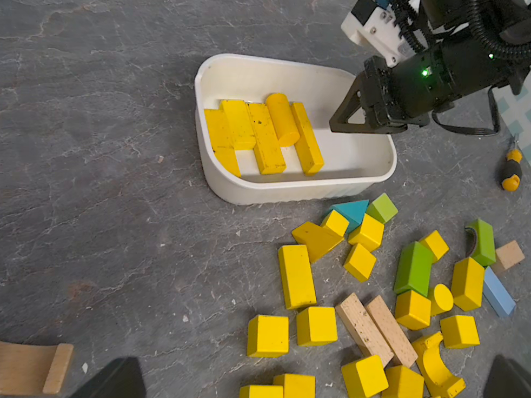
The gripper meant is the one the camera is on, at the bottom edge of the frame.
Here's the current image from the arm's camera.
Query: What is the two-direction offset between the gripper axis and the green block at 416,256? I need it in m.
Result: It's 0.132 meters to the right and 0.198 meters down.
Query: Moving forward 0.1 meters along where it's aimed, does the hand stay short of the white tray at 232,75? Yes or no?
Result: yes
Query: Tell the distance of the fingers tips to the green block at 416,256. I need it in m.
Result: About 0.381 meters straight-line.
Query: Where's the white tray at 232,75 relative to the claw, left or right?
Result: I'm going with left.
